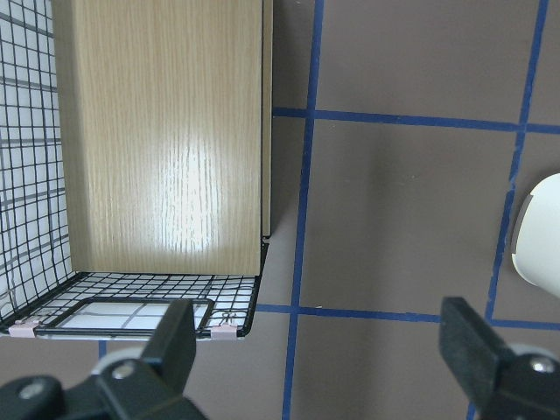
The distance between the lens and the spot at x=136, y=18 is 379 mm.
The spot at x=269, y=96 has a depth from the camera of 426 mm.
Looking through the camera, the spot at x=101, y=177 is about 404 mm away.
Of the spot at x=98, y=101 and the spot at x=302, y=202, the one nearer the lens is the spot at x=98, y=101.
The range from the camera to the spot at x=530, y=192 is 472 mm.
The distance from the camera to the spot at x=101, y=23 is 382 mm.
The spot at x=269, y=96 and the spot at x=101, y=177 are 189 mm apart.
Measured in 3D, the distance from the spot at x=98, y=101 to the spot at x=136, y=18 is 86 mm.
